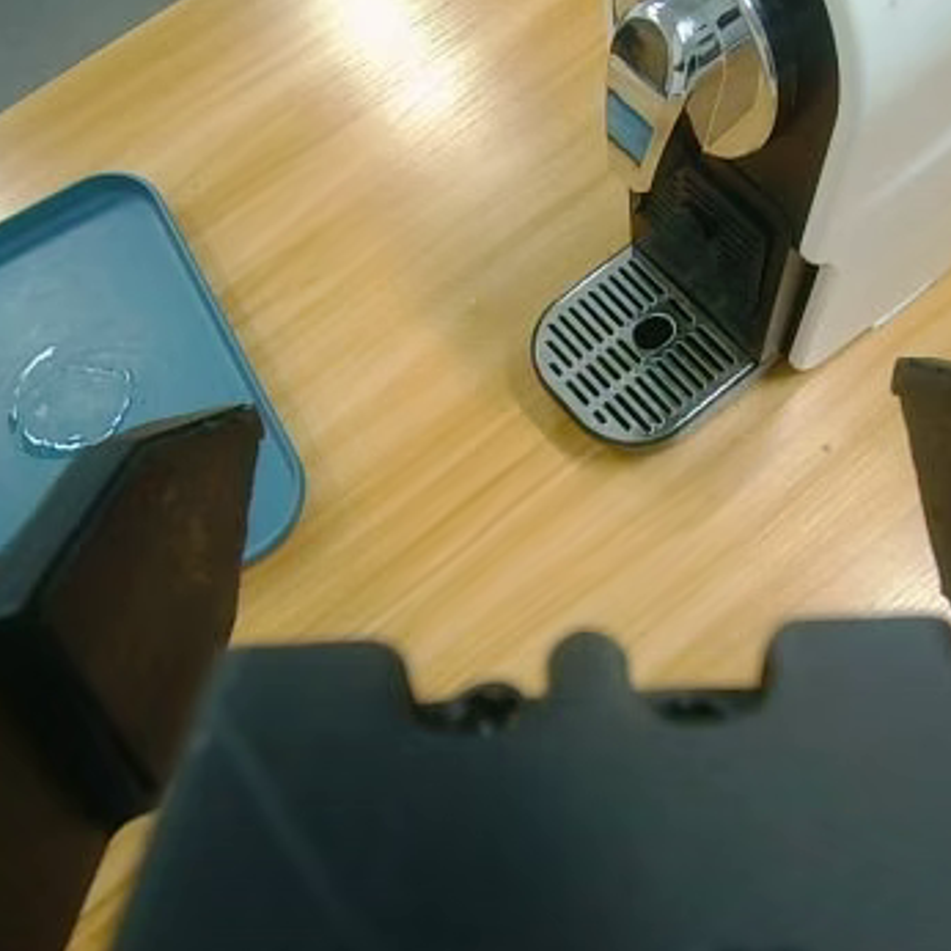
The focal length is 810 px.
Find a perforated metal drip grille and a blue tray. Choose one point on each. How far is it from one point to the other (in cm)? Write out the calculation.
Perforated metal drip grille: at (628, 355), depth ≈ 35.8 cm
Blue tray: at (72, 328), depth ≈ 41.2 cm
Gap across the image ≈ 27.8 cm
Depth gap = 41.2 - 35.8 = 5.4 cm
Total distance = sqrt(gap across the image^2 + depth gap^2) = sqrt(27.8^2 + 5.4^2) = 28.3 cm
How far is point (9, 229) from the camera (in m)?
0.425
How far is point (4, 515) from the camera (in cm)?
38.1
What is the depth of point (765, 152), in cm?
24.6
